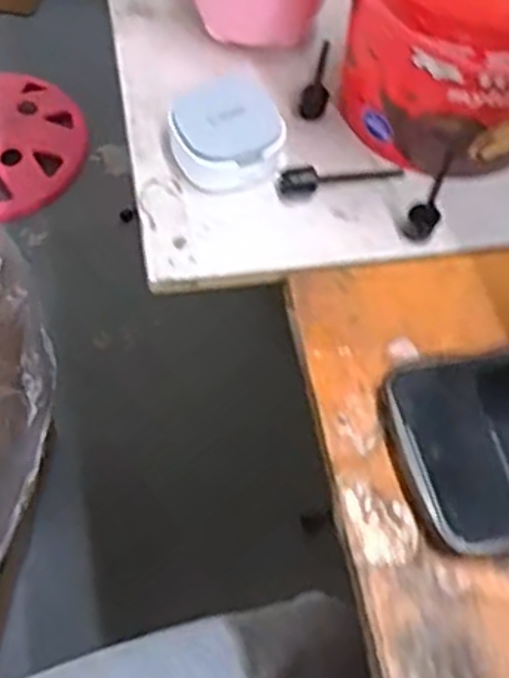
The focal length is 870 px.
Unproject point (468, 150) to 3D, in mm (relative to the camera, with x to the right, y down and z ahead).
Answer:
(101, -92, 429)

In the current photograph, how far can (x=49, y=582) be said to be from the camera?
1.20m

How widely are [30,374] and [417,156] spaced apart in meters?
0.40

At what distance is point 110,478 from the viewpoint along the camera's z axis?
1217 mm

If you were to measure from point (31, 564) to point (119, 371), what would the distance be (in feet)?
0.92

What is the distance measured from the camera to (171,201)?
17.02 inches

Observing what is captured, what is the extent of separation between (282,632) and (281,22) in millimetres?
344

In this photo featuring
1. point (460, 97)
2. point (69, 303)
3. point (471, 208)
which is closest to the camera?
point (460, 97)

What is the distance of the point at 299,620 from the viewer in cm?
53.4

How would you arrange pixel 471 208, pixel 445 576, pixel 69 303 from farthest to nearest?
pixel 69 303 → pixel 471 208 → pixel 445 576

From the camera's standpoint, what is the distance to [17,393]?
0.71 meters

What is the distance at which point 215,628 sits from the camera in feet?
1.72

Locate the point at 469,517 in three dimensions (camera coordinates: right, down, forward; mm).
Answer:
(79, 65, 357)

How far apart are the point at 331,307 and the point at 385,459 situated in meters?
0.07

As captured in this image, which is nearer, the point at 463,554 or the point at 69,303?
the point at 463,554

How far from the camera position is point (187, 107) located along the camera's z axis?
1.427ft

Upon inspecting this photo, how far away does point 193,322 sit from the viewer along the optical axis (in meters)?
1.20

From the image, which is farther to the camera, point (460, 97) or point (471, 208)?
point (471, 208)

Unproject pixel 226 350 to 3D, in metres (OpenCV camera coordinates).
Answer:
(-0.042, 0.014, 1.222)

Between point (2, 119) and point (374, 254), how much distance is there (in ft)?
3.34

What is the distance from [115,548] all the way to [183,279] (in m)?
0.89

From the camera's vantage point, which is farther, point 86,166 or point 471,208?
point 86,166

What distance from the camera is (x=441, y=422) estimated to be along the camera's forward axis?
375 millimetres
